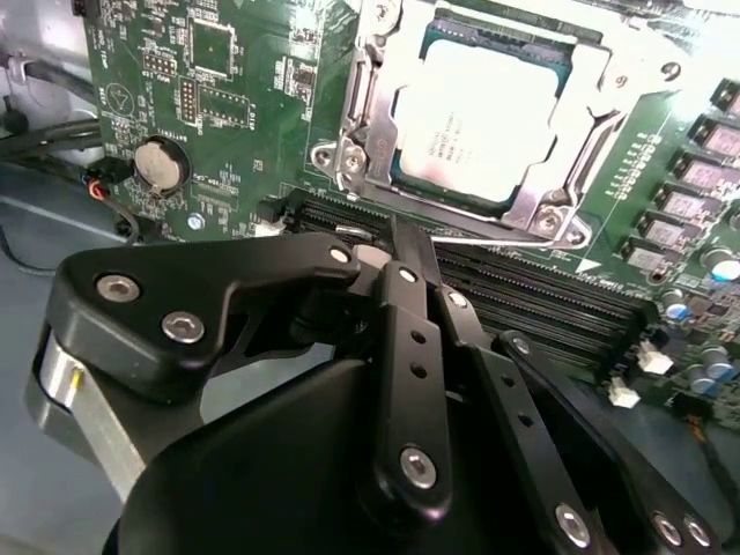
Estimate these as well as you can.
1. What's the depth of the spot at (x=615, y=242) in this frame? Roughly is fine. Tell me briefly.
About 0.16 metres from the camera.
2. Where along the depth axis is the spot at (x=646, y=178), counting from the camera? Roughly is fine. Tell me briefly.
The camera is 0.14 metres from the spot at (x=646, y=178).
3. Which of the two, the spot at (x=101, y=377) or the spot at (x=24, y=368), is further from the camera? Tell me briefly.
The spot at (x=24, y=368) is more distant.
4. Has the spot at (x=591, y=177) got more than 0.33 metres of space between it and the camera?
no
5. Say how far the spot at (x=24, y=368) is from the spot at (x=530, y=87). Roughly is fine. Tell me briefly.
Just about 0.18 metres.
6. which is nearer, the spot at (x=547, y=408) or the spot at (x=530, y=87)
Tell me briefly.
Closer: the spot at (x=547, y=408)
